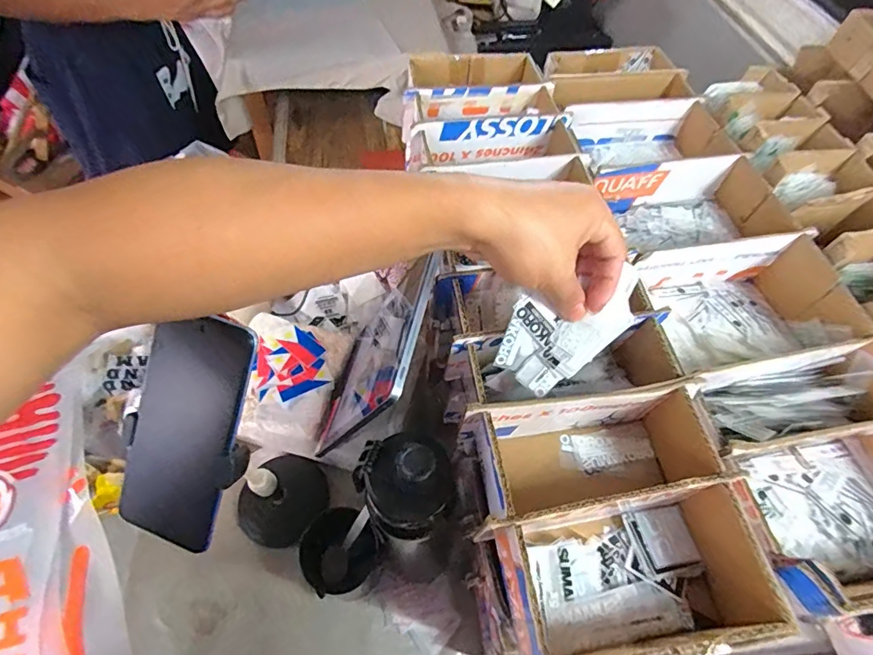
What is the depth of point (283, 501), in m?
0.56
